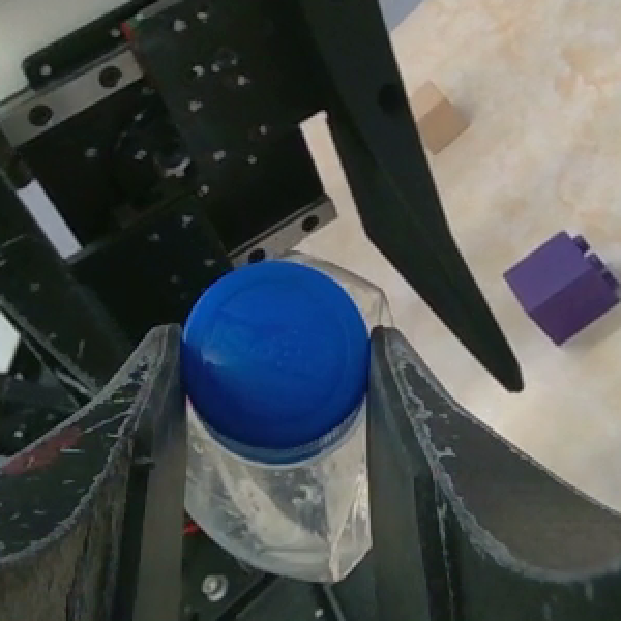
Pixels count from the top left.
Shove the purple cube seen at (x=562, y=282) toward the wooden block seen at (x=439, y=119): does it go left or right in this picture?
left
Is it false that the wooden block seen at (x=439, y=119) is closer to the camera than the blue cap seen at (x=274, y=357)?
yes
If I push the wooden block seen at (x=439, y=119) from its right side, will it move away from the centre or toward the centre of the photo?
toward the centre
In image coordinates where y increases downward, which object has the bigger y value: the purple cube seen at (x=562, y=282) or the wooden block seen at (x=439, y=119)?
the purple cube
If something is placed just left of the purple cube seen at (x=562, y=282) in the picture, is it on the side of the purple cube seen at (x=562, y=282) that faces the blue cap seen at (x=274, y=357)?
yes
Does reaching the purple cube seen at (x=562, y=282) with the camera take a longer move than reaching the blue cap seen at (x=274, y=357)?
yes
